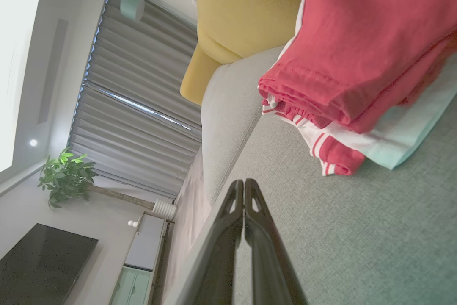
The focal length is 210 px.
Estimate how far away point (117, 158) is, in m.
3.70
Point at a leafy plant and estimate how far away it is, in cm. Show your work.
Pixel: (67, 173)
Endpoints: (60, 153), (72, 198)
Size in the image = sqrt((72 - 60)**2 + (198 - 153)**2) = 47 px
Physical size ~ 69.4 cm
Distance from the camera = focal length * physical size / size in the image = 210 * 69.4 / 47 = 310.1 cm
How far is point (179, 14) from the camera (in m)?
2.86
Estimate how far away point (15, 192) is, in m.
2.59
